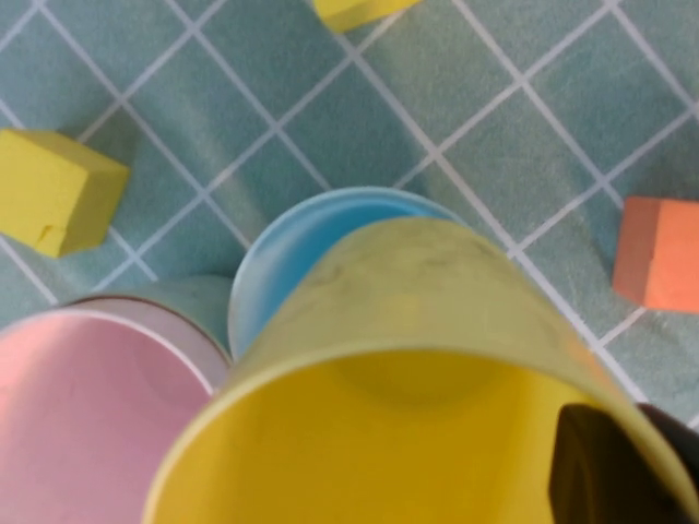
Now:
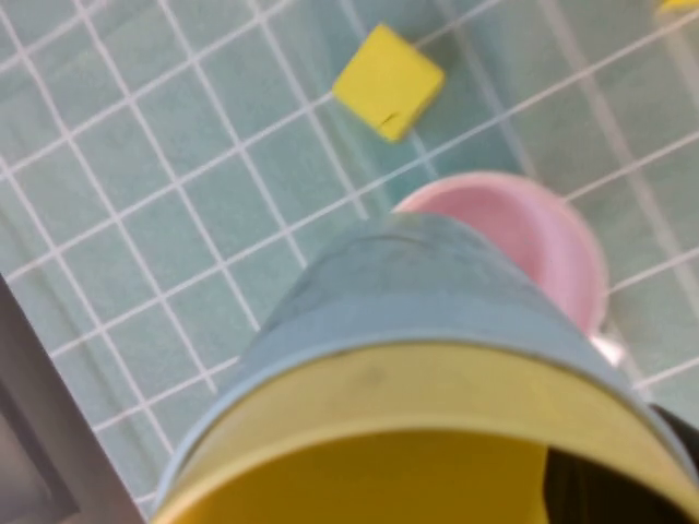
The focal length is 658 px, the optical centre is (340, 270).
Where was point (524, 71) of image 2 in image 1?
[212, 138]
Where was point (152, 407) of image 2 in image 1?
out of view
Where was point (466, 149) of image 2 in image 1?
[176, 237]
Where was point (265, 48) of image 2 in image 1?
out of view
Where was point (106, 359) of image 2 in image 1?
out of view
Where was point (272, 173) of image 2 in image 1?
out of view
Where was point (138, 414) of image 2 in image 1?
out of view
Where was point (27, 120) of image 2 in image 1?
out of view
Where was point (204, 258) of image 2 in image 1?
out of view
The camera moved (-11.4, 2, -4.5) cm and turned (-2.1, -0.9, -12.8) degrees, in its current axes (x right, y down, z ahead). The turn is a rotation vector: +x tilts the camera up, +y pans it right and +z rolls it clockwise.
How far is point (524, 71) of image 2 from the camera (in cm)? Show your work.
Match in image 1: (212, 138)
Lens distortion: small
With the camera's turn undone = (212, 138) rotated by (2.1, 0.9, 12.8) degrees = (257, 89)
Parallax in x = 257 - 524 = -267 px
Pixels from centre = 257 - 340 = -83 px
Depth = (focal length * move right - pixels from centre * move ahead) / parallax = (658 * (-11.4) - (-83) * (-4.5)) / (-267) = (-7501.2 - 373.5) / (-267) = -7874.7 / (-267) = 29.5 cm
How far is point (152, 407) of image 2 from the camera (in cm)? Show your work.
Match in image 1: out of view, so can't triangulate
Estimated depth ~ 35.4 cm
